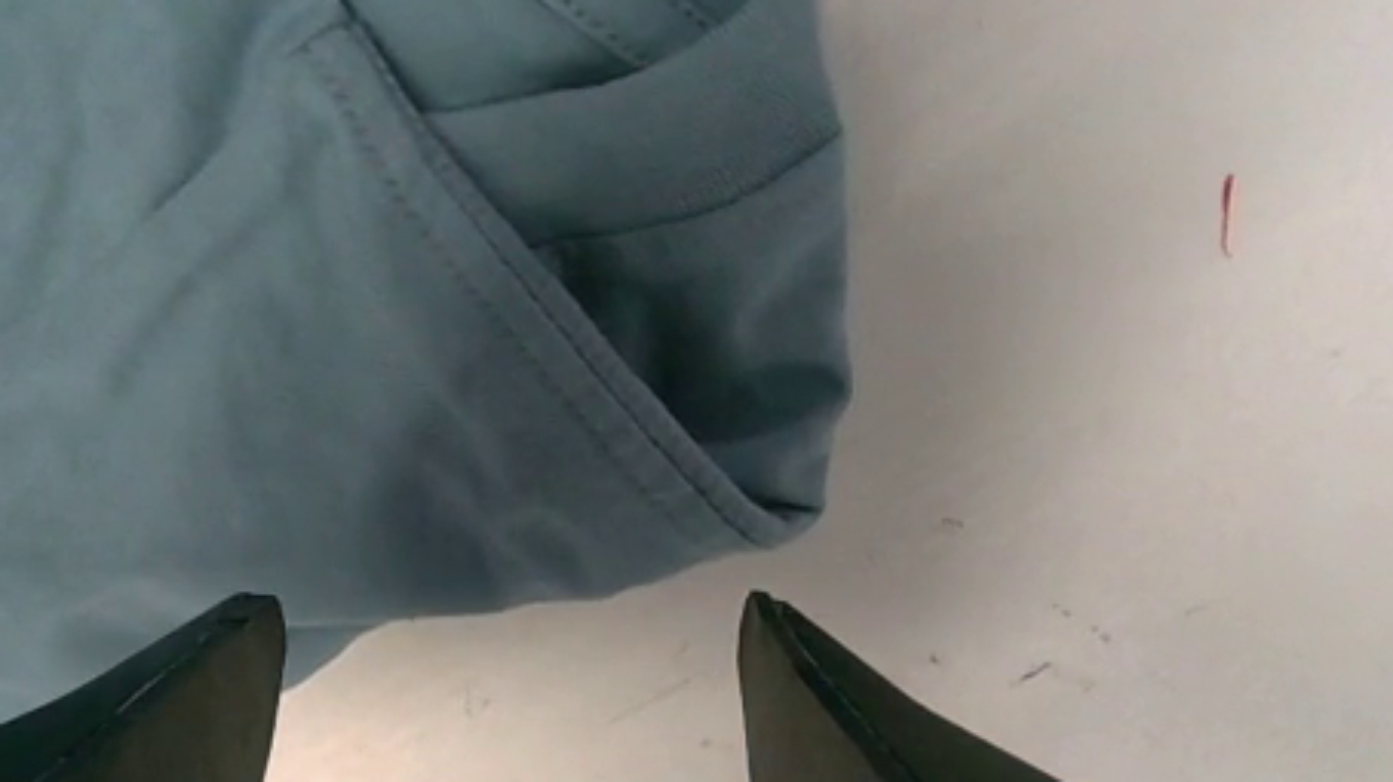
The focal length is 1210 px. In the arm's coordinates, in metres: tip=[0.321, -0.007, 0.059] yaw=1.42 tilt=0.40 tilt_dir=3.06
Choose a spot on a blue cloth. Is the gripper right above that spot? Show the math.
Blue cloth: pixel (194, 179)
Spot straight below the gripper: (527, 484)
Error right in the picture ≈ -0.046 m
Error up in the picture ≈ 0.045 m
Picture right, in the arm's axes = (cos(yaw), sin(yaw)) = (cos(1.42), sin(1.42)) = (0.150, 0.989)
Picture up, in the arm's axes = (-sin(yaw), cos(yaw)) = (-0.989, 0.150)
Move = error right × picture right + error up × picture up = -0.046 × (0.150, 0.989) + 0.045 × (-0.989, 0.150) = (-0.051, -0.039) m
Goal = tip + move = (0.321, -0.007) + (-0.051, -0.039) = (0.270, -0.046) m
Length of the move = √((-0.051)² + (-0.039)²) = 0.064 m
Lined up (within 0.02 m)? 0.064 ≥ 0.02, so no
